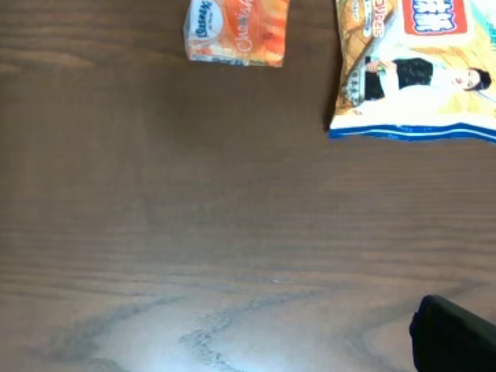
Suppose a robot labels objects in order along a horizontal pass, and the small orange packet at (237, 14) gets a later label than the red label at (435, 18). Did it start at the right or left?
right
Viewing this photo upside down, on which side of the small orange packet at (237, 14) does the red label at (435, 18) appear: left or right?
left
